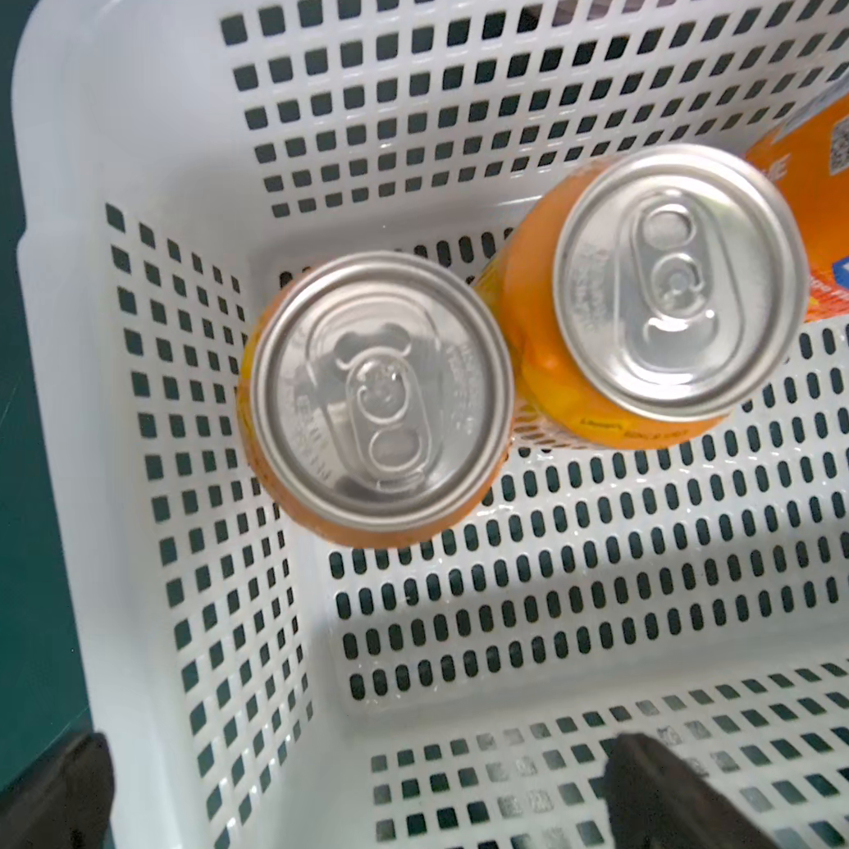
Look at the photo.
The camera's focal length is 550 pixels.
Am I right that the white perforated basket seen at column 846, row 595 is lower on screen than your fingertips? no
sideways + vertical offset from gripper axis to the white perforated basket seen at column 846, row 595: right by 202 mm and down by 64 mm
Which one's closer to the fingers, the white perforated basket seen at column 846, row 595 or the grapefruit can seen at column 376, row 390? the grapefruit can
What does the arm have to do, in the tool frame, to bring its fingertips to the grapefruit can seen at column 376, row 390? right by 4 mm, up by 47 mm and forward by 46 mm
